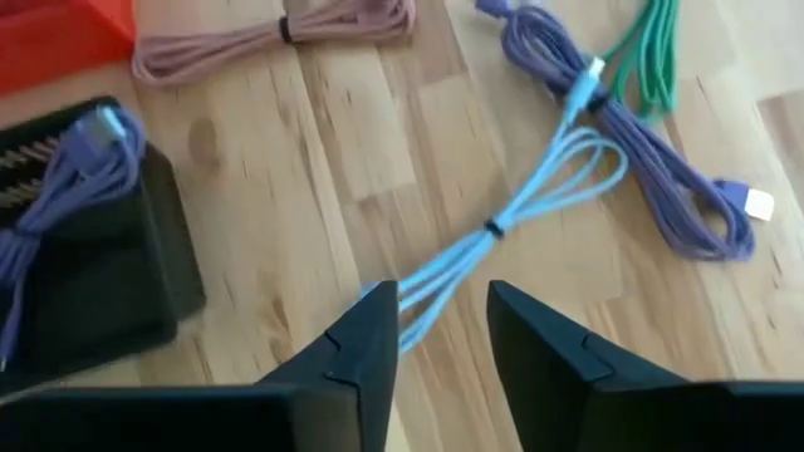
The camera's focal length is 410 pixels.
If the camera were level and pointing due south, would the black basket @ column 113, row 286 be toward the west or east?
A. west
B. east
B. east
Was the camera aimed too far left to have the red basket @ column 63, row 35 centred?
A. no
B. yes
A. no
